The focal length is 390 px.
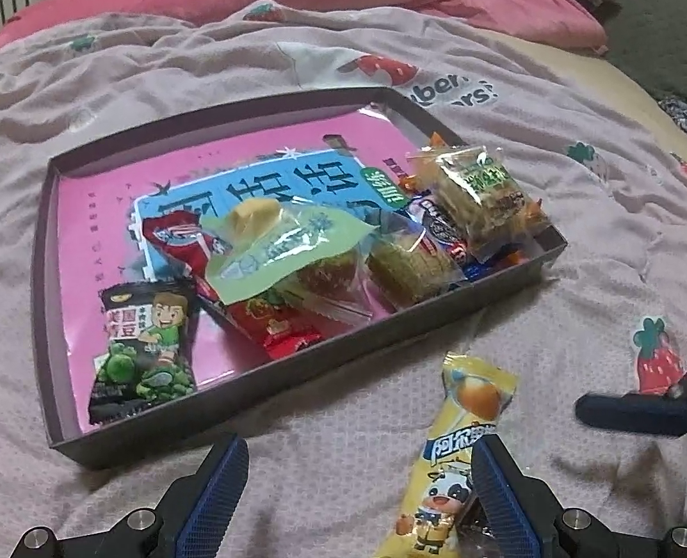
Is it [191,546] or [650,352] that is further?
[650,352]

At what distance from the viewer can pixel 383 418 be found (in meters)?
0.17

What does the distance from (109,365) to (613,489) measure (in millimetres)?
253

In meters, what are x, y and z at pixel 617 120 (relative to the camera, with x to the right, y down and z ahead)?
(0.392, -0.252, 0.447)

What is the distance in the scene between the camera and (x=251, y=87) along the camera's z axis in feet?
1.21

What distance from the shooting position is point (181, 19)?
1.605ft

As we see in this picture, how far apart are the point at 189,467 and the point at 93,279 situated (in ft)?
0.42

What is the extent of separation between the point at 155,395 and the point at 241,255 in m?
0.07

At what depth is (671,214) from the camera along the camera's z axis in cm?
33.6

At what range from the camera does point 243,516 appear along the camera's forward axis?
0.441 feet

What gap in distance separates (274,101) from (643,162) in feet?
1.46

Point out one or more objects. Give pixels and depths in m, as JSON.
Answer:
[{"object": "tray", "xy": [72, 443], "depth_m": 0.114}]

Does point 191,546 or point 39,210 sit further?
point 39,210

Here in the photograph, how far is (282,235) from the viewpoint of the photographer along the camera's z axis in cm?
18.6

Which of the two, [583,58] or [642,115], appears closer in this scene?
[642,115]

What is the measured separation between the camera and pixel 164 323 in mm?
166

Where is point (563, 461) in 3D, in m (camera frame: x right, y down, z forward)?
(0.113, 0.090, 0.163)

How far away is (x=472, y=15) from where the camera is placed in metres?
0.81
